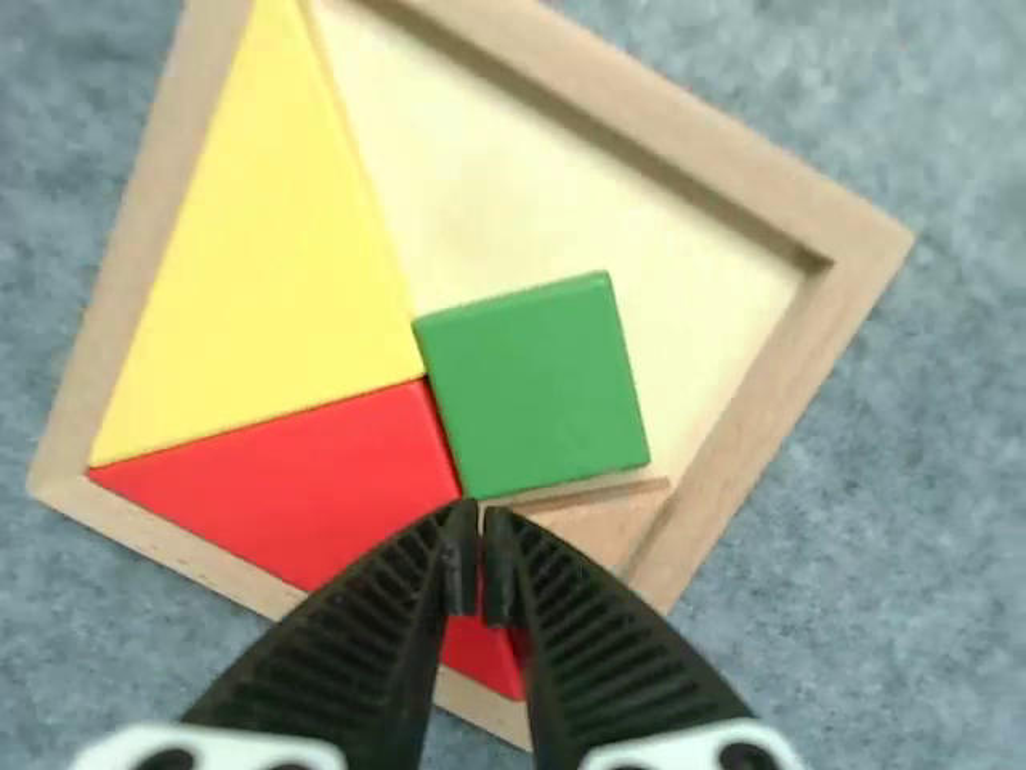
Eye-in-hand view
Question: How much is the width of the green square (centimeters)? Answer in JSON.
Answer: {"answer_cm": 3.5}

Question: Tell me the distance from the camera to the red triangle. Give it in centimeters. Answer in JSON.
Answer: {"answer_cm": 13.6}

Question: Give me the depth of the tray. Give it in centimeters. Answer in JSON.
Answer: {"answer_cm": 12.4}

